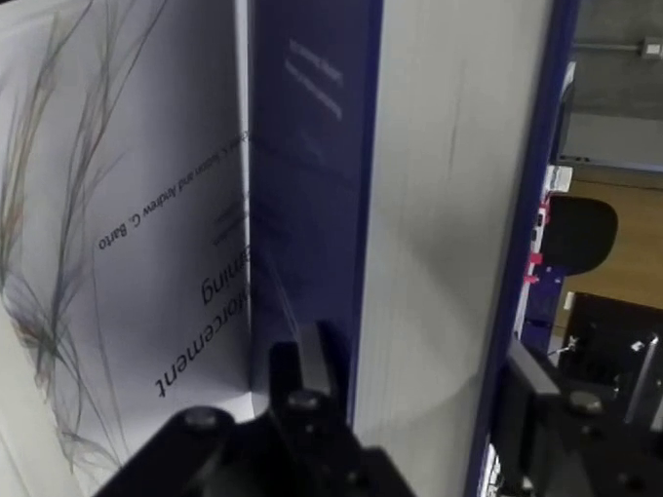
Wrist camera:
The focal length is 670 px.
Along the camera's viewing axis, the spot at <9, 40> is 0.174 meters out.
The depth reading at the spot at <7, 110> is 0.177 meters.
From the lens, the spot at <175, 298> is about 0.269 meters away.
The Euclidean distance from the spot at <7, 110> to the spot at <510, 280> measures 0.137 meters.
